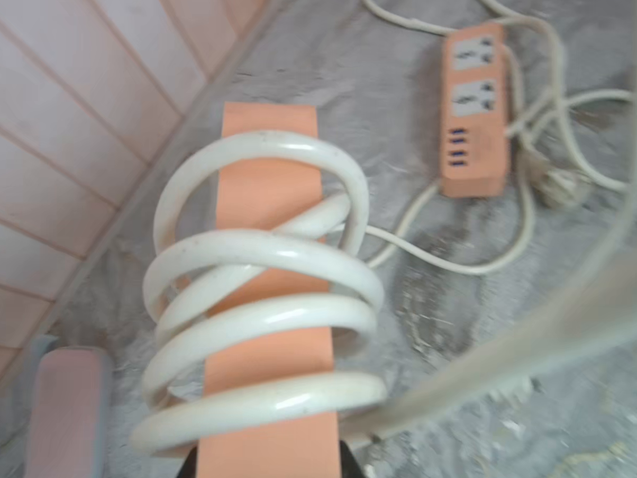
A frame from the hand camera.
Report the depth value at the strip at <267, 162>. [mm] 103 mm.
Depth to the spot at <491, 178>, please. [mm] 330 mm.
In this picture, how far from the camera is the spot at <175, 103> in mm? 435 mm.
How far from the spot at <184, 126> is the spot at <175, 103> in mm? 27 mm.
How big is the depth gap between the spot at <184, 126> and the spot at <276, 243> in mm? 369 mm.
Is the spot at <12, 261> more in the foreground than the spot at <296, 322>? No.
